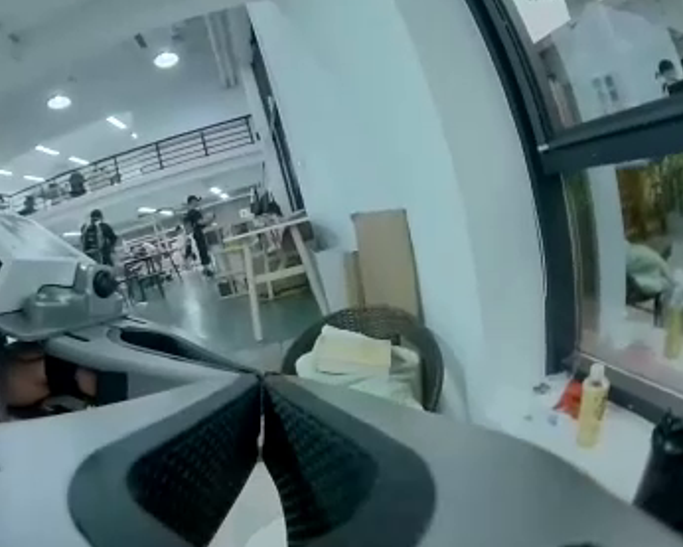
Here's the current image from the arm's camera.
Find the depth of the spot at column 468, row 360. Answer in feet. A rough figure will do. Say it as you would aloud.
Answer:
Three feet
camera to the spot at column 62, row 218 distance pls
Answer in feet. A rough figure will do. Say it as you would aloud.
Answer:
Thirteen feet
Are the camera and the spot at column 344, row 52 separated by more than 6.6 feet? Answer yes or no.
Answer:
No
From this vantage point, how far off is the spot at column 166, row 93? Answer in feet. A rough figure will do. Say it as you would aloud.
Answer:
Thirteen feet
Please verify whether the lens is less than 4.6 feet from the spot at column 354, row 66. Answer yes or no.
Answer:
Yes
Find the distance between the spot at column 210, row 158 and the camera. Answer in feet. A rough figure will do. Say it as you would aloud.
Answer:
Fifteen feet
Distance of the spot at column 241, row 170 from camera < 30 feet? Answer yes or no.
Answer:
Yes
